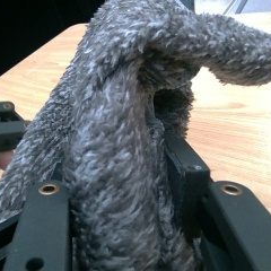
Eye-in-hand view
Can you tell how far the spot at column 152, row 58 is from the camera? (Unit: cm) 7.8 cm
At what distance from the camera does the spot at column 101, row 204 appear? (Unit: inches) 2.7 in
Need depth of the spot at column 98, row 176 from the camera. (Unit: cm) 6.8 cm
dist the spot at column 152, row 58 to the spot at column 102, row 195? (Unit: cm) 4.5 cm
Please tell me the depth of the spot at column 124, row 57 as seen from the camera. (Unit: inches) 2.8 in
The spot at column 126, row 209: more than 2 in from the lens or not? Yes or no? yes
